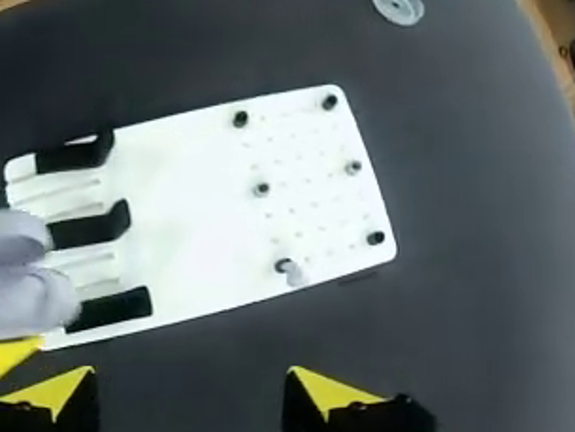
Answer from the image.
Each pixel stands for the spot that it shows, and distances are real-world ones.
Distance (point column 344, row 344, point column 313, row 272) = 6.3 centimeters
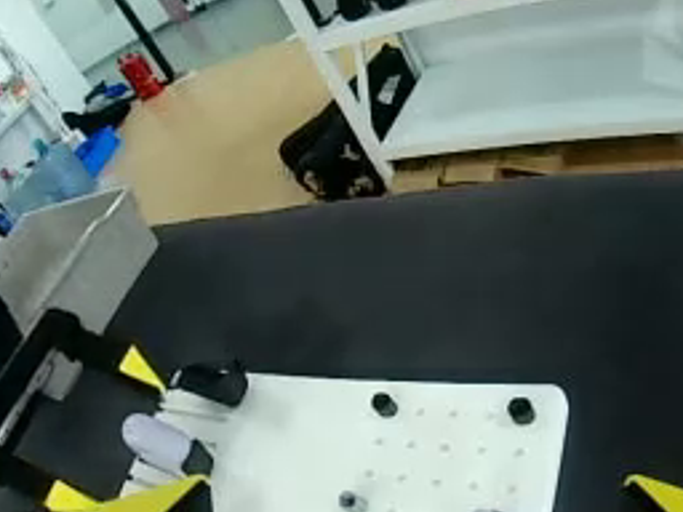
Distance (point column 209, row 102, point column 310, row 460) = 338.5 centimeters
